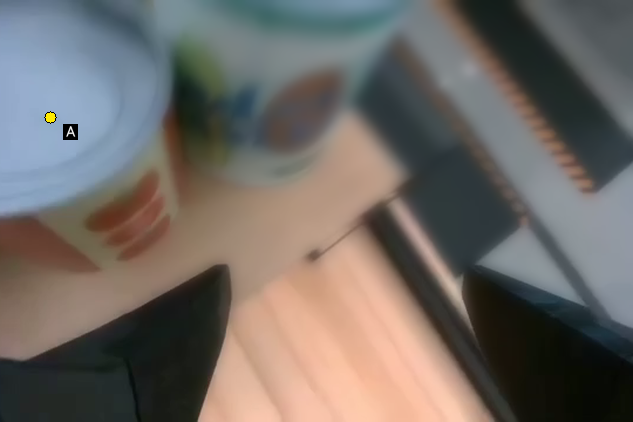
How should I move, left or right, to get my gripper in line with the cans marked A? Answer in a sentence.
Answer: The cans marked A is positioned to the gripper's left.
